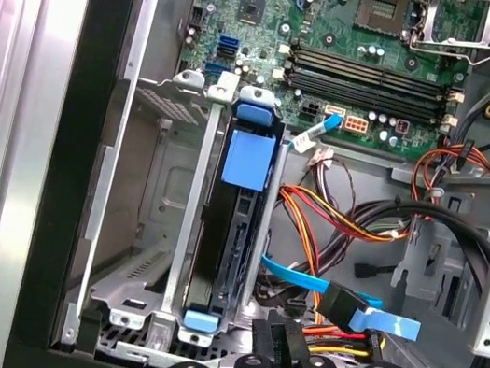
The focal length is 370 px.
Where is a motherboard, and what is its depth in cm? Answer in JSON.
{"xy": [316, 34], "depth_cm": 31.7}
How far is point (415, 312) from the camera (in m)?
0.31
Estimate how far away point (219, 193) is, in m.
0.18
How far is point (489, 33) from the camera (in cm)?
29.6
